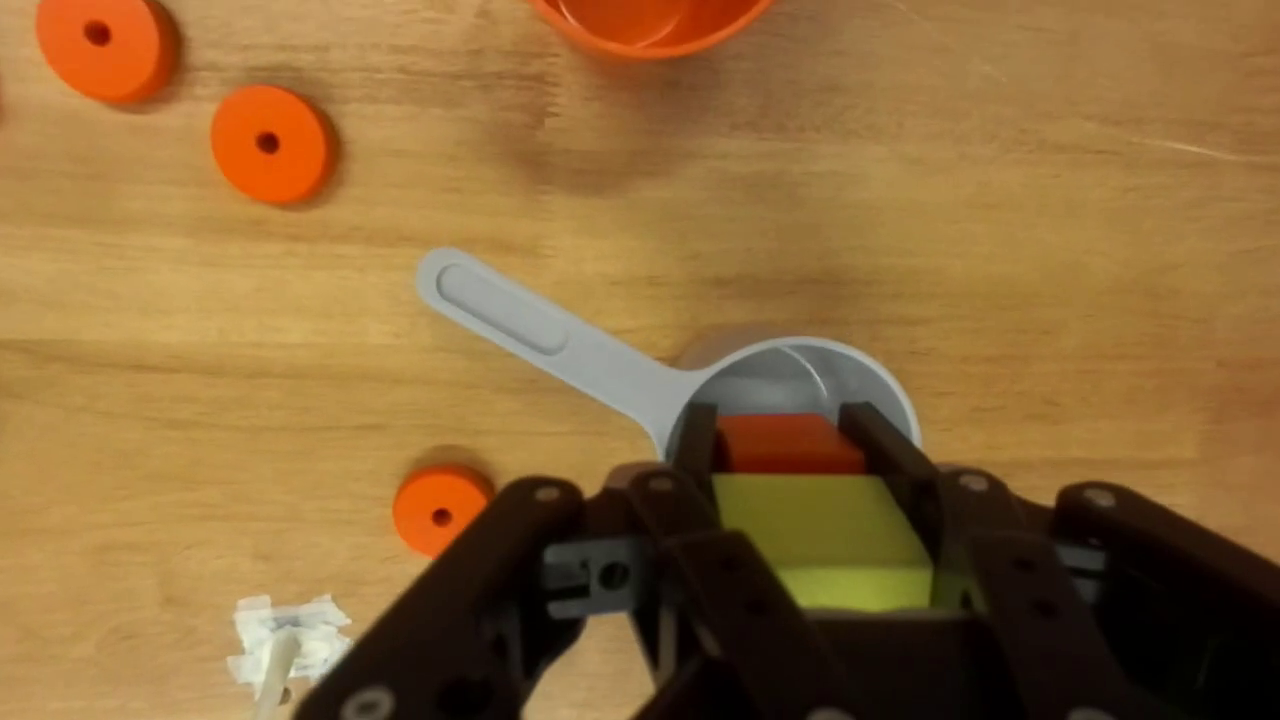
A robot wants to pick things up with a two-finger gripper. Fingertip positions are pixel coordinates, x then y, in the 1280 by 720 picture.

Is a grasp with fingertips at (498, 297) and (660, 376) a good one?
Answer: No

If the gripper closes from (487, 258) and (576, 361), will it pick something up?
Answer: No

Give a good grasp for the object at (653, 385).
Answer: [[522, 374], [582, 265]]

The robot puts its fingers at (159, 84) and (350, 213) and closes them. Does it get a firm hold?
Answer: No

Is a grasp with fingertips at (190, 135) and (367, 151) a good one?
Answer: Yes

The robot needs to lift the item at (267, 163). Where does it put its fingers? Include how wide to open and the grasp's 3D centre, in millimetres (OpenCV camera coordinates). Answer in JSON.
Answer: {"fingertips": [[280, 233], [281, 54]], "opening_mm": 58, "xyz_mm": [-120, -72, 244]}

